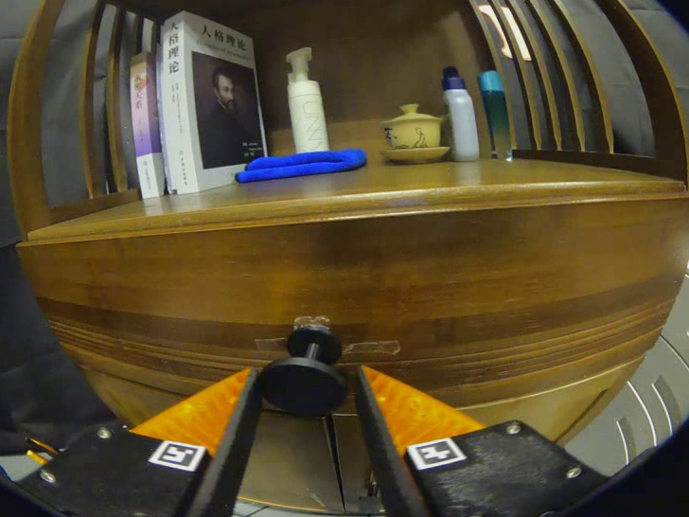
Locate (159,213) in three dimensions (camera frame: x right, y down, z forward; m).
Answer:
(-0.106, -0.029, 0.154)

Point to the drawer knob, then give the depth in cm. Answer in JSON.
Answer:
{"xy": [303, 380], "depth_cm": 12.4}

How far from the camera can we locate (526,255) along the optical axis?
127 mm

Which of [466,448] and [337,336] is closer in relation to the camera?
[466,448]

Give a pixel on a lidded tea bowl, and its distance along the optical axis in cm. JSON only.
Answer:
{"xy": [413, 131], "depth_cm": 33.4}

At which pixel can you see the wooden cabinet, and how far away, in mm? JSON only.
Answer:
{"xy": [69, 294], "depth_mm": 171}

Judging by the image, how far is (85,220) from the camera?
0.193 m

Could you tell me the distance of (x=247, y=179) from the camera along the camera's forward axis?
0.340 m

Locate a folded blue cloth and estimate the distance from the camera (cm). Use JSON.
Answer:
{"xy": [301, 164], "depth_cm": 33.6}

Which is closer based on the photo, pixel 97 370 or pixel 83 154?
pixel 97 370

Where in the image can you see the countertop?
(448, 181)

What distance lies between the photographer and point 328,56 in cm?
41.5

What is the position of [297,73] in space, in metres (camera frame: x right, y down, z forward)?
(-0.056, -0.291, 0.352)

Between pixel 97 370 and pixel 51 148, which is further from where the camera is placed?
pixel 51 148

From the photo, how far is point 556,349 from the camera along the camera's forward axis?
14.6 cm

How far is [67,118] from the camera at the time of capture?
554 mm

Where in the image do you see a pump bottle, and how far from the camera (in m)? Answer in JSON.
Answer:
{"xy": [306, 105], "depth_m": 0.356}

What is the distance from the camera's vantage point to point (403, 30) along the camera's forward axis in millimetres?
382

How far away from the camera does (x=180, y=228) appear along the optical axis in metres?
0.141

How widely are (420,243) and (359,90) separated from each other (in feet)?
1.415

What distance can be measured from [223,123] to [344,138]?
0.207 meters

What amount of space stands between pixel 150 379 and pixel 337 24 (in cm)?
62.1

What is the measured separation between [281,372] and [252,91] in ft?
1.462
